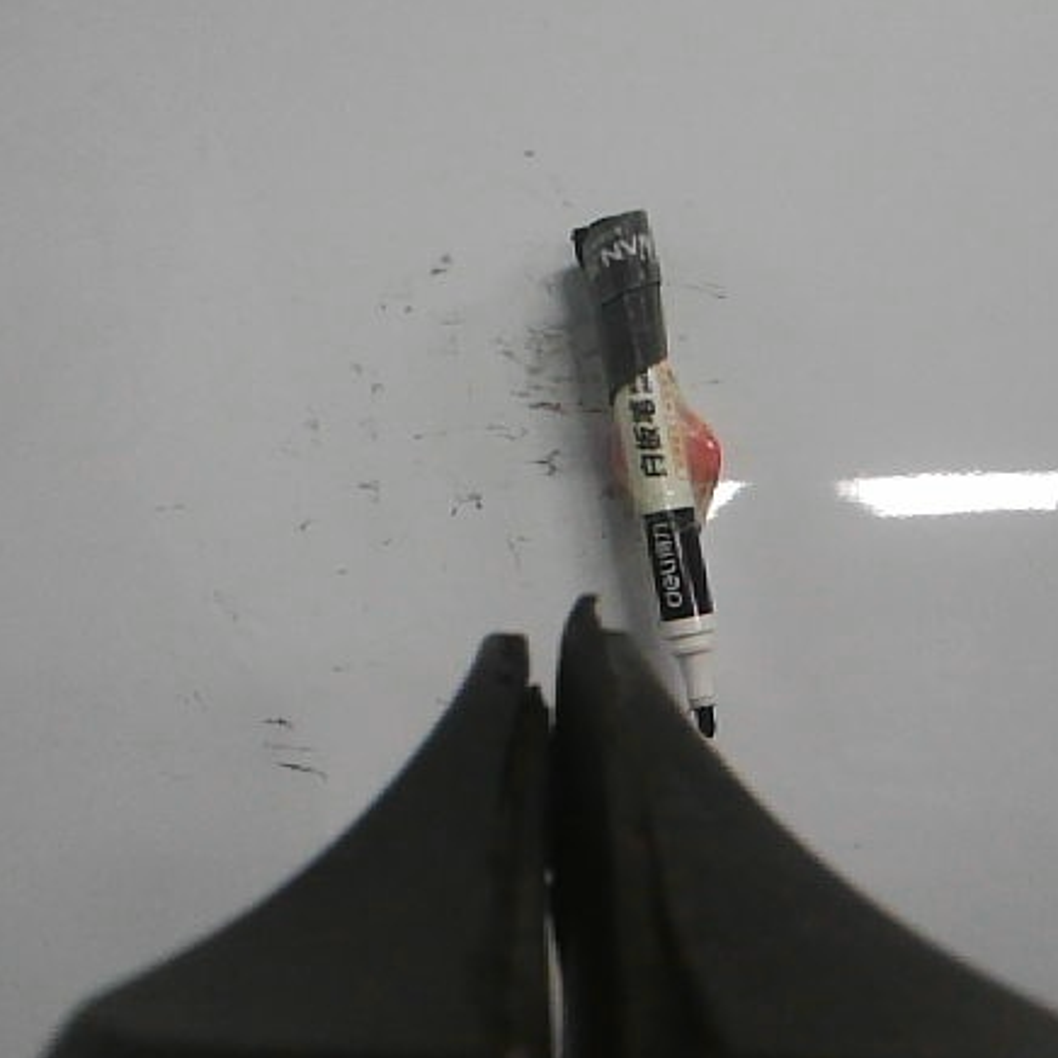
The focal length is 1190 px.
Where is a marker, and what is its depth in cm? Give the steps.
Position in the image: (663, 433)
Endpoints: (617, 217), (713, 648)
Apparent size = √((713 − 617)² + (648 − 217)²) = 442 px
Actual size ≈ 11.9 cm
Depth = focal length × actual size / apparent size = 1190 × 11.9 / 442 = 32.0 cm
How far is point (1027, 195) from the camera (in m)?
0.35
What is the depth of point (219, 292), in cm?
34.2
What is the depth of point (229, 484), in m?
0.34
